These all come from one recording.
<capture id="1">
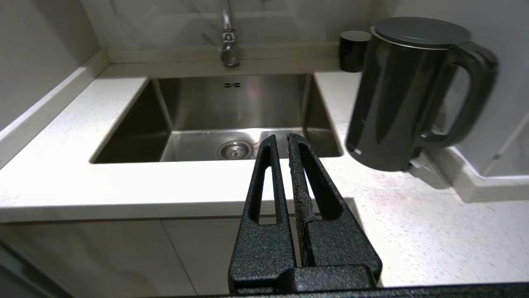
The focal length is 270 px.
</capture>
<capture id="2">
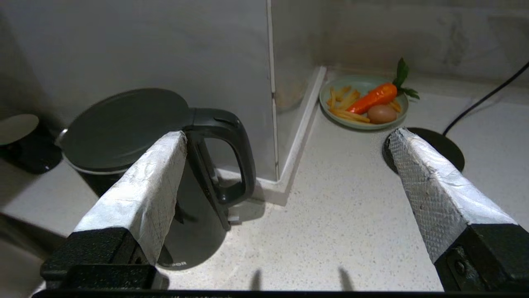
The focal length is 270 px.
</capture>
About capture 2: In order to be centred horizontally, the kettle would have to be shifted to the right.
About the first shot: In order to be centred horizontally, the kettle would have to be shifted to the left.
